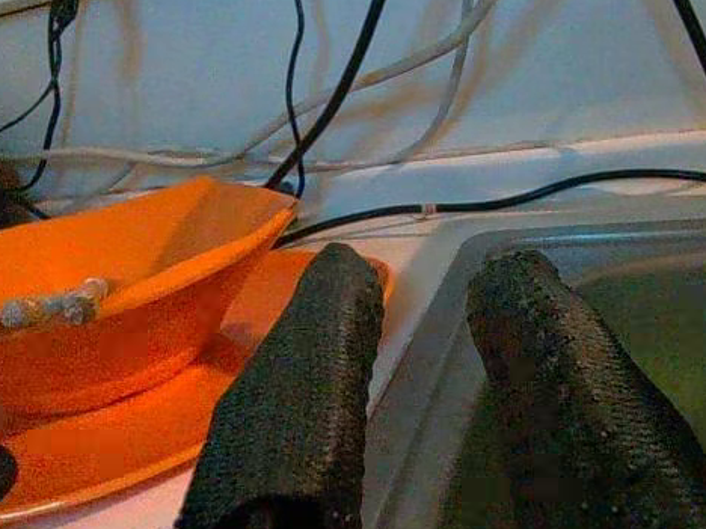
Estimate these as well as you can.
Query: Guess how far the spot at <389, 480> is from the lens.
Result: 18.2 centimeters
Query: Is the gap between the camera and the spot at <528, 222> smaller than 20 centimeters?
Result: Nope
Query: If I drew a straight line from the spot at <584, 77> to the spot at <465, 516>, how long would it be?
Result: 27.3 centimeters
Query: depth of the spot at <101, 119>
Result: 49.1 centimeters
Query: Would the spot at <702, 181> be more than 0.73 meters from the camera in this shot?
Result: Nope
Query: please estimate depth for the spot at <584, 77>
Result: 35.0 centimeters
